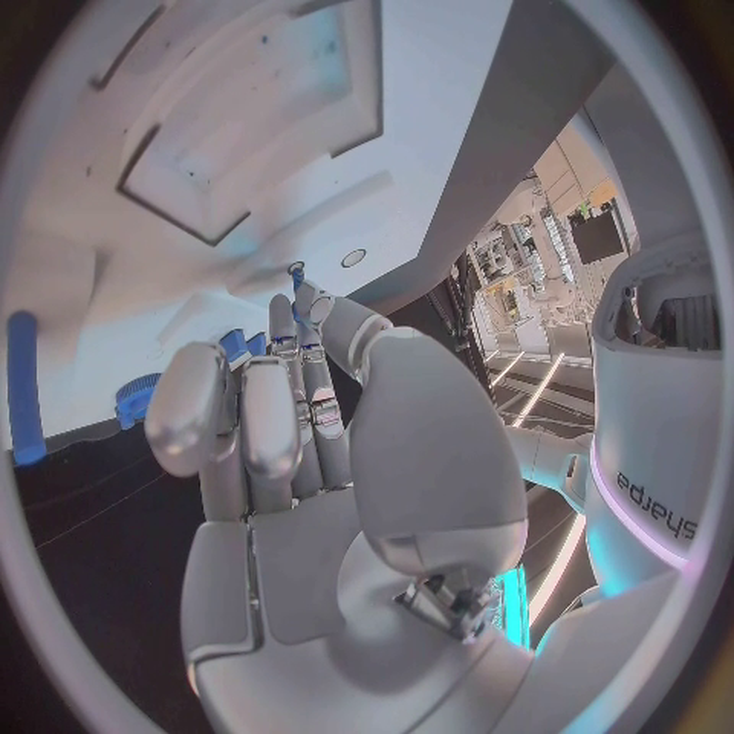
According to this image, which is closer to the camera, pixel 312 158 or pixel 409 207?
pixel 312 158

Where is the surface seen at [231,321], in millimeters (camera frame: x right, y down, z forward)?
(-106, -29, 149)

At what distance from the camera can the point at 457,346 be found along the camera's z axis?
27.35 inches

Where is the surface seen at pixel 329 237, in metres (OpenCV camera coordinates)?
(-0.020, -0.069, 0.127)

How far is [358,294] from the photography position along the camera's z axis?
29.2cm

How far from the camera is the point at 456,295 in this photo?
698mm

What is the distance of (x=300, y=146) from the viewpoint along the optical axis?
4.6 cm

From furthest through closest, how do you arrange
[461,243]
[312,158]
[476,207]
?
[461,243], [476,207], [312,158]

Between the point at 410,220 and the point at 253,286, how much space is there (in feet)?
0.45

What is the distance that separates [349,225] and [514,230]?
3.69 meters

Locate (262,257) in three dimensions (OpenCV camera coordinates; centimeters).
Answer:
(-5.7, -5.1, 10.6)

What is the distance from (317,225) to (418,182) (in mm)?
73

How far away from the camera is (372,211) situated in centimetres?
12.6

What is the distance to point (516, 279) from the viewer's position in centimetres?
265.5

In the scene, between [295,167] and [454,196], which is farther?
[454,196]

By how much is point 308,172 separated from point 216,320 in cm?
11.4

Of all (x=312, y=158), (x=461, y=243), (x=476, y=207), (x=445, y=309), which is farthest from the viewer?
(x=445, y=309)

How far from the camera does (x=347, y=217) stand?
118 mm

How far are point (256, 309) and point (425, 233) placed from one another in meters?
0.18

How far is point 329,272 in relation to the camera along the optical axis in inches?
6.81

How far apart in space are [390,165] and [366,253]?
8.8 centimetres

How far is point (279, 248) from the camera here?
0.11 m

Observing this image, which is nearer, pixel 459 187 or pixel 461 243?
pixel 459 187
